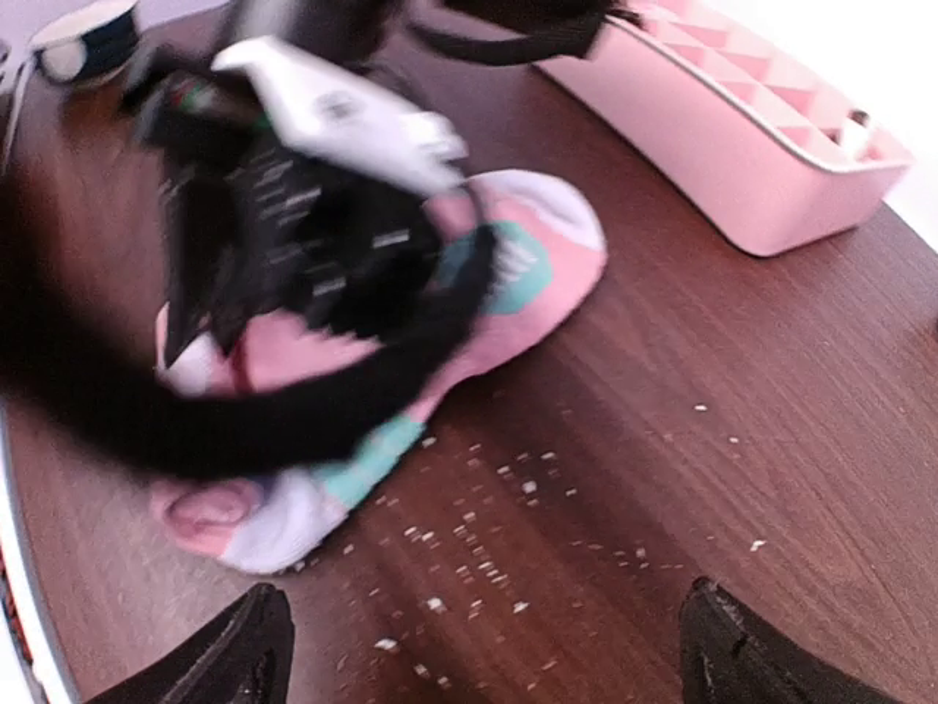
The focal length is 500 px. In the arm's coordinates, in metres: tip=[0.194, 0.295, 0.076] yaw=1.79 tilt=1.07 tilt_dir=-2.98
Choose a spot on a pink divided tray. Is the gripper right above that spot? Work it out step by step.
Pink divided tray: pixel (737, 123)
Spot straight below the gripper: (463, 637)
Error right in the image ≈ 0.148 m
Error up in the image ≈ 0.229 m
Image right, in the arm's axes = (cos(yaw), sin(yaw)) = (cos(1.79), sin(1.79)) = (-0.217, 0.976)
Image up, in the arm's axes = (-sin(yaw), cos(yaw)) = (-0.976, -0.217)
Move = error right × image right + error up × image up = 0.148 × (-0.217, 0.976) + 0.229 × (-0.976, -0.217) = (-0.256, 0.095) m
Target = tip + move = (0.194, 0.295) + (-0.256, 0.095) = (-0.062, 0.390) m
Length of the move = √((-0.256)² + 0.095²) = 0.273 m
Lined up (within 0.02 m)? 0.273 ≥ 0.02, so no
